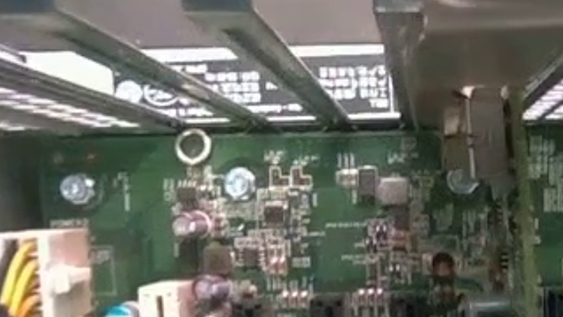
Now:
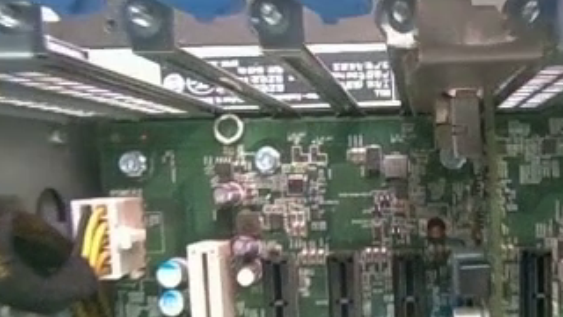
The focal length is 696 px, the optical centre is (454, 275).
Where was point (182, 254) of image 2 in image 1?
[134, 297]
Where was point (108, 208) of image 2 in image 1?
[38, 243]
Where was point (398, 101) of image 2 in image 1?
[397, 112]
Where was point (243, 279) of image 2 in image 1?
out of view
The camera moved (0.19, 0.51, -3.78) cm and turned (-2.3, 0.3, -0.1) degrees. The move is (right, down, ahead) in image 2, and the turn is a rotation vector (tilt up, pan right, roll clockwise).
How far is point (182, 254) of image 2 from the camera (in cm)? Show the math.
Same point in image 1: (134, 297)
Lens distortion: small
Without the rotation = (134, 297) rotated by (2.3, -0.3, 0.1) degrees = (130, 269)
Disparity in x = 130 − 182 = -52 px
Pixels from centre = 130 − 454 = -324 px
Depth = (focal length × move right − pixels from centre × move ahead) / disparity = (696 × 0.19 − (-324) × (-3.78)) / (-52) = (132.24 − 1224.72) / (-52) = -1092.48 / (-52) = 21.0 cm
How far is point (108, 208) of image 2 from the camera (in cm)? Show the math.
Same point in image 1: (38, 243)
Lens distortion: small
Without the rotation = (38, 243) rotated by (2.3, -0.3, 0.1) degrees = (32, 214)
Disparity in x = 32 − 108 = -76 px
Pixels from centre = 32 − 454 = -422 px
Depth = (focal length × move right − pixels from centre × move ahead) / disparity = (696 × 0.19 − (-422) × (-3.78)) / (-76) = (132.24 − 1595.16) / (-76) = -1462.92 / (-76) = 19.2 cm
